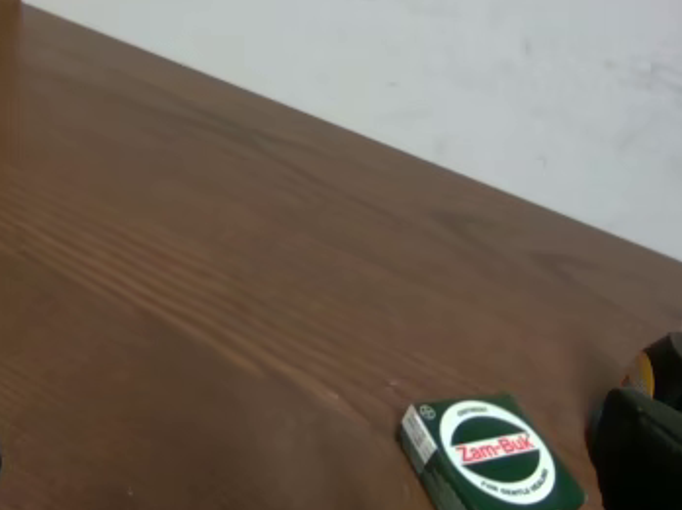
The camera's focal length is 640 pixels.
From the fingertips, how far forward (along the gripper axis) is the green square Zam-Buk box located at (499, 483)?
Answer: 0.126 metres
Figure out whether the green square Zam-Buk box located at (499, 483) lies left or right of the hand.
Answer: Right
